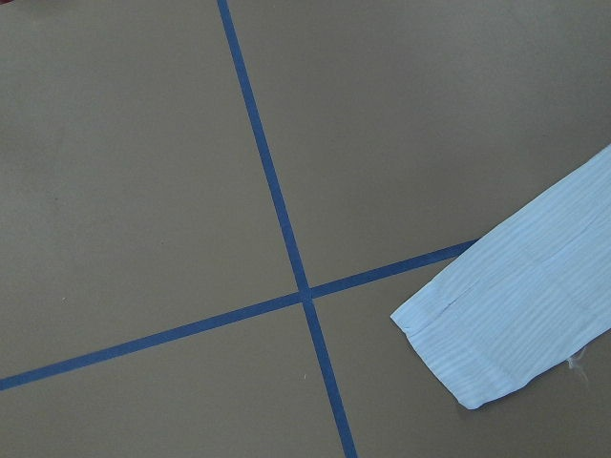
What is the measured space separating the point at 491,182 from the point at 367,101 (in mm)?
140

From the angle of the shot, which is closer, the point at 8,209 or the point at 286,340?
the point at 286,340

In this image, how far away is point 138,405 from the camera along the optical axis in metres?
0.391

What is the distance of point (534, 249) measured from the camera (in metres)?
0.393

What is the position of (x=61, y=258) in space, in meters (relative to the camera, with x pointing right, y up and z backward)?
(-0.233, -0.025, -0.422)

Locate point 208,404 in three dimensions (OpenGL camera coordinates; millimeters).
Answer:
(-85, -151, -387)

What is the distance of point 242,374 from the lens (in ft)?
1.281

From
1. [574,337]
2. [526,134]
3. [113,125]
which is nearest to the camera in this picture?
[574,337]

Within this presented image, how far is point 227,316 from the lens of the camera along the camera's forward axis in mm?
401

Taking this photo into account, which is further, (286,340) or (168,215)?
(168,215)

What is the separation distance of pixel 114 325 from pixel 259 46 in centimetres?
30.8

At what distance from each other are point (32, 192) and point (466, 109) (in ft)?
1.414

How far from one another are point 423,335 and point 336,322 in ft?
0.248

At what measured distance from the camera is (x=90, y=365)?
0.400 metres

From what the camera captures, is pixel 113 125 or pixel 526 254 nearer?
pixel 526 254

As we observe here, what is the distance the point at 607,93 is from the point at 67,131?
530 mm

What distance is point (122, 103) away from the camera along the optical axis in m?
0.451

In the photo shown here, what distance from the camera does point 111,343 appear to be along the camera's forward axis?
40.3 cm

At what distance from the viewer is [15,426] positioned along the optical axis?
39.4cm

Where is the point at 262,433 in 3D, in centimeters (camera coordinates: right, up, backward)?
(-3.8, -17.3, -38.0)

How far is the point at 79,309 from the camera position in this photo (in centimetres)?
41.1

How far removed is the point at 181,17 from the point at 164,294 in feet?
0.947

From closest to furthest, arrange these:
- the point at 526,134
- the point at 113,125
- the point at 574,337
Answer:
the point at 574,337 < the point at 526,134 < the point at 113,125
